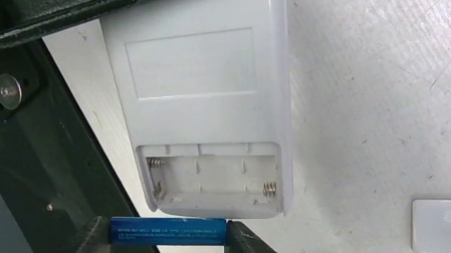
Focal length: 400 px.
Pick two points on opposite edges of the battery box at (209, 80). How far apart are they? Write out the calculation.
Real size ≈ 5.2 cm
Endpoints: (116, 85), (289, 77)
Size in pixels = √((289 − 116)² + (85 − 77)²) = 173 px
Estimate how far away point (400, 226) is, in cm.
23.4
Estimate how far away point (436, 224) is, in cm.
22.4
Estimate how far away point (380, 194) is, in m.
0.23
